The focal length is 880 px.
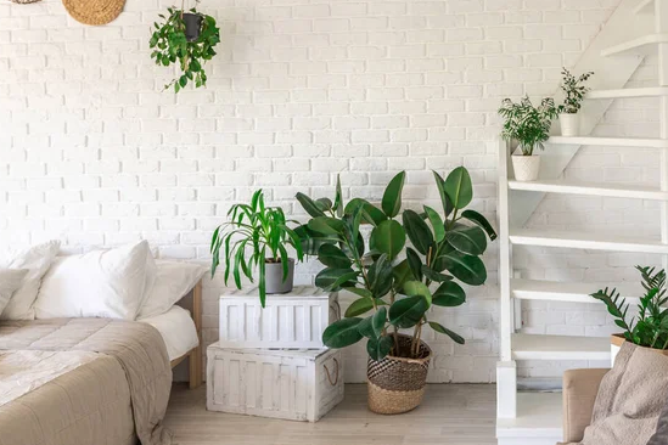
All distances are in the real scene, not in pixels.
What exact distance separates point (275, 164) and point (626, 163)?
1989 millimetres

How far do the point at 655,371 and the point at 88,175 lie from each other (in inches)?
139

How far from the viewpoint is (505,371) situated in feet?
13.4

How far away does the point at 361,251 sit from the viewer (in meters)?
4.65

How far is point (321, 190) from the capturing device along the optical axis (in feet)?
16.7

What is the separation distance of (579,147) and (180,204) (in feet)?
7.60

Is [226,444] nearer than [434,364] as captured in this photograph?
Yes

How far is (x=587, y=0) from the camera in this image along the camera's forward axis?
4.85 metres

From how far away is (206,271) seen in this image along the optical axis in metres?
5.18

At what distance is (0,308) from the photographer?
4.45m

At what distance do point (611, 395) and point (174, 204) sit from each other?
299 centimetres

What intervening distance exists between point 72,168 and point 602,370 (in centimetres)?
339

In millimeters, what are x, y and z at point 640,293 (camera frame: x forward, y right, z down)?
(4290, 1498, 348)

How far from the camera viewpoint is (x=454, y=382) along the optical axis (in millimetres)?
5114

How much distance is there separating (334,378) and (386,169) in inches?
48.4

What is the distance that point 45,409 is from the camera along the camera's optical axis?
3328mm

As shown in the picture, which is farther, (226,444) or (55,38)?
(55,38)

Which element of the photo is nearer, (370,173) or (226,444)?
(226,444)

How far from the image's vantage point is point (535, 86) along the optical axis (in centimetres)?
493

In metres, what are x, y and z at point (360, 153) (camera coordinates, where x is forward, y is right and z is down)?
(5.05, 0.15, -0.40)

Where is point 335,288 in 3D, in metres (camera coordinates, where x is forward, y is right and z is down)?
(4.54, 0.01, 0.34)
